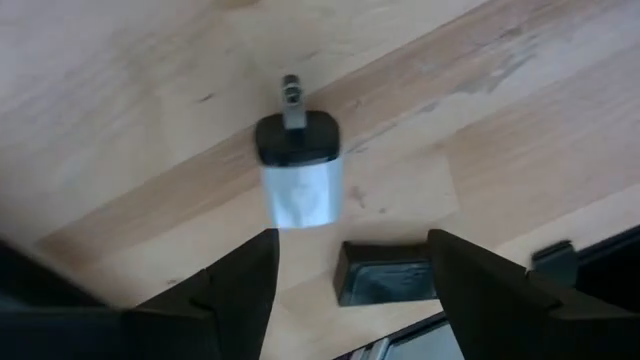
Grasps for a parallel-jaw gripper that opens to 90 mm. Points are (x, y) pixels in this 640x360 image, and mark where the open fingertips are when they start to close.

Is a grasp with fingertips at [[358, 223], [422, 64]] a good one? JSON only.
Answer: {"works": false, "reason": "misses"}

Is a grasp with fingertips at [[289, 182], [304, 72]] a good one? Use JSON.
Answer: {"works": false, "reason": "finger_hits_object"}

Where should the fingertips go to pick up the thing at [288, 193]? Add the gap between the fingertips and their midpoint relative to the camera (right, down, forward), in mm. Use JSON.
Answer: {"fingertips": [[229, 153], [361, 140]], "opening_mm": 52, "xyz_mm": [-10, -14, 127]}

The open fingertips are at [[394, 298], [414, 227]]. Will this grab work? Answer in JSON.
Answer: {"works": true}

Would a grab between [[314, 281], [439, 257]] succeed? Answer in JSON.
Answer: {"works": true}

